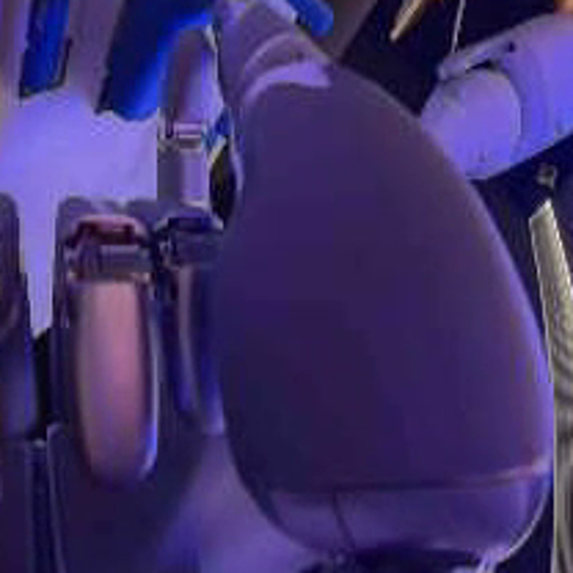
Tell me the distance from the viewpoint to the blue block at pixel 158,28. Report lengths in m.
0.107 meters

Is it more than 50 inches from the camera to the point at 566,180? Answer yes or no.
yes

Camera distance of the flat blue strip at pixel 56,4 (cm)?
8.6 centimeters

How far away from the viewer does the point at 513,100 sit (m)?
0.360 meters

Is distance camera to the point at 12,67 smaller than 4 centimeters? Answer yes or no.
no

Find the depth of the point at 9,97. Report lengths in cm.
10.5 centimeters

